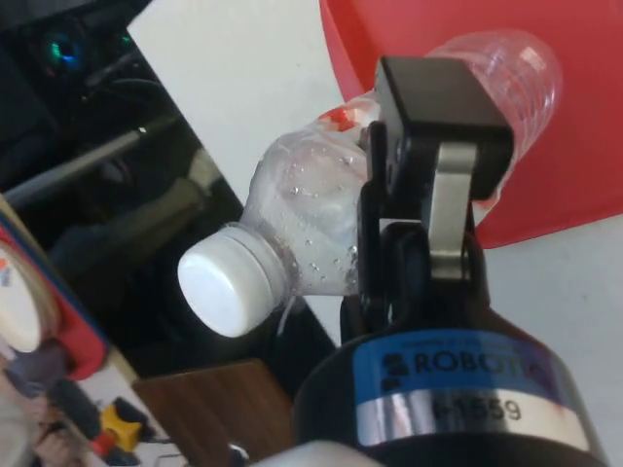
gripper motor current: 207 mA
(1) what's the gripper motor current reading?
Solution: The gripper motor current reads 207 mA.
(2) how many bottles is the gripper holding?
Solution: The gripper is holding one bottle.
(3) How far away does the point at (234,447) sit from the point where this was shot? Measure in metres. Answer in JSON.
Solution: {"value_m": 1.02}
(4) Let me know the depth of the point at (538,190). Measure in metres. Answer in JSON.
Solution: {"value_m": 0.45}
(5) Depth to the point at (7,170), please. Measure in metres. Answer in JSON.
Solution: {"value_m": 1.42}
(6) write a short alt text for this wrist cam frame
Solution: A robot gripper holds a clear plastic bottle with a white cap above a white and red surface.
(7) Find the depth of the tray at pixel (585,146). Measure in metres. Answer in JSON.
Solution: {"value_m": 0.42}
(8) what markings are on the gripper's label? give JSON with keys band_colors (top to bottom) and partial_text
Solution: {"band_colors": ["blue", "silver"], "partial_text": "ROBOTI"}
